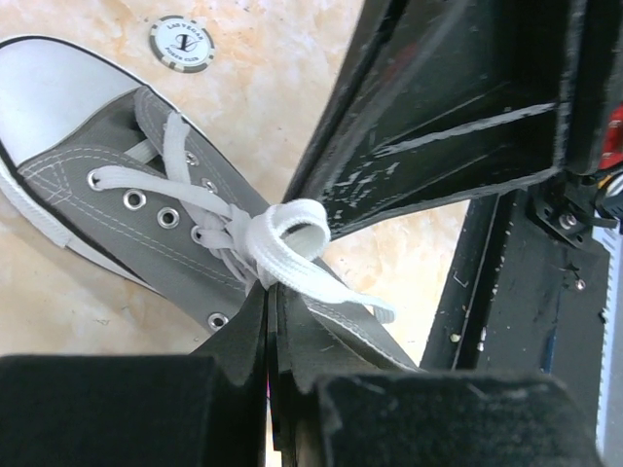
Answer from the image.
Q1. If this photo were printed and then turned round through a half circle, which side would the round token at pixel x=181, y=43 be on, right or left?
A1. right

Q2. Of the statements the round token at pixel x=181, y=43 is nearer or the shoe is nearer, regarding closeness to the lens, which one is an error?
A2. the round token is nearer

Q3. After a quarter turn clockwise of the image, which of the shoe or the round token at pixel x=181, y=43 lies closer to the right edge?
A3. the round token

